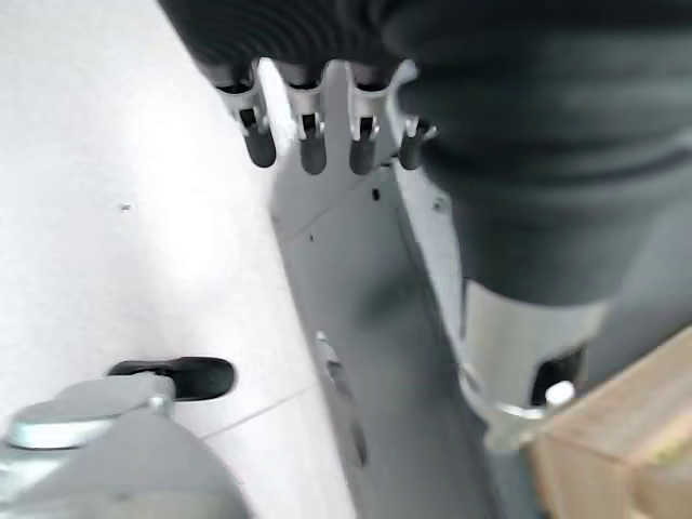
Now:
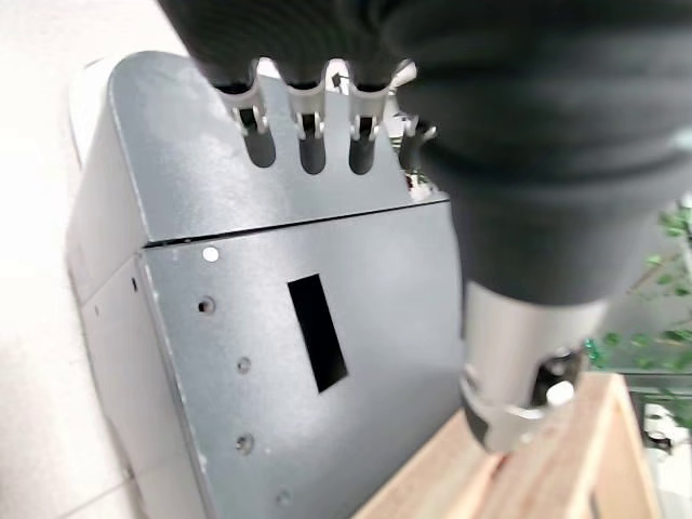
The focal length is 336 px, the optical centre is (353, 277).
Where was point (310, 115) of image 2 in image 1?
on the gripper
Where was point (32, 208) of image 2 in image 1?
[245, 183]
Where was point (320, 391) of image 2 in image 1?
hidden
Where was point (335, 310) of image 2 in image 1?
hidden
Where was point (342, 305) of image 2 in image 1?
hidden
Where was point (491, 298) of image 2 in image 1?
on the gripper
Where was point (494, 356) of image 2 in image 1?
on the gripper
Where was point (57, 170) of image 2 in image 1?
hidden
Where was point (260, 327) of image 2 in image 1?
hidden
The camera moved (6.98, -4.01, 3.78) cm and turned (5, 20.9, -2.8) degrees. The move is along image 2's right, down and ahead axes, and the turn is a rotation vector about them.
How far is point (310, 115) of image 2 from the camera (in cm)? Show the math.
Match in image 1: it moves with the camera, so can't triangulate
Estimated depth ~ 13.9 cm
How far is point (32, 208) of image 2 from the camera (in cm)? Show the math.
Match in image 1: (245, 183)
Lens distortion: small
Without the rotation = (245, 183) rotated by (-5, -20.9, 2.8) degrees = (94, 188)
Shift in x = 94 - 32 = 62 px
Pixels from centre = 94 - 353 = -259 px
Depth = (focal length * move right - pixels from centre * move ahead) / shift = (336 * 6.98 - (-259) * 3.78) / 62 = (2345.28 - (-979.02)) / 62 = 3324.3 / 62 = 53.6 cm
